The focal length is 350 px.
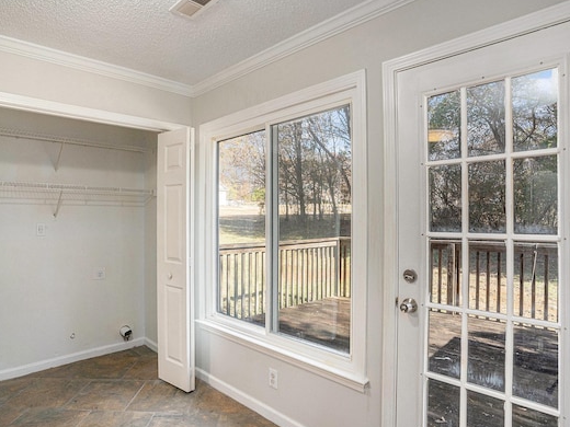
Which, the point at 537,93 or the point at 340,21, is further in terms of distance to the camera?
the point at 340,21

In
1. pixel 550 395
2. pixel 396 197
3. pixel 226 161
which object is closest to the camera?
pixel 550 395

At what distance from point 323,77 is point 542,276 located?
1549 mm

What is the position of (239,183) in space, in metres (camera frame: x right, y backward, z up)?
(-0.39, -2.96, 0.26)

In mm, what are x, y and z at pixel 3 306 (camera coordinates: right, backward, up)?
(-2502, -3060, -822)

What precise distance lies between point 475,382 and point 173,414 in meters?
2.04

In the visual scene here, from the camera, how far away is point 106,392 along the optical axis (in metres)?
2.86

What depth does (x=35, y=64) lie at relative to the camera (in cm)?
241

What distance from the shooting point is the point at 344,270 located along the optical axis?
7.28ft

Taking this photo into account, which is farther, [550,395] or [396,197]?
[396,197]

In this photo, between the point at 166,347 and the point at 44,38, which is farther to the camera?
the point at 166,347

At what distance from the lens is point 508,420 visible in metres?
1.52

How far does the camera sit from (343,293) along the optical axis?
88.0 inches

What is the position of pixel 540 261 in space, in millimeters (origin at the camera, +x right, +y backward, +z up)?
(1031, -1459, -192)

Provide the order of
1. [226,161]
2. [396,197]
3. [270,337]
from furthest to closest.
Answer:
[226,161]
[270,337]
[396,197]

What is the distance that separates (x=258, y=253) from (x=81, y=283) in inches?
79.2

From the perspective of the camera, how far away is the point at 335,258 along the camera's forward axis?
228 cm

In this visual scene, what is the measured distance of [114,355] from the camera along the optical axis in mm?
3619

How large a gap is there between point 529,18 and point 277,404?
256 centimetres

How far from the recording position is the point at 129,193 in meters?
3.79

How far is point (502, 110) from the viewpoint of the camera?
5.06 feet

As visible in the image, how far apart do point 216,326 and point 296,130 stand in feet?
5.68

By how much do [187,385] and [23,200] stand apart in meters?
2.24
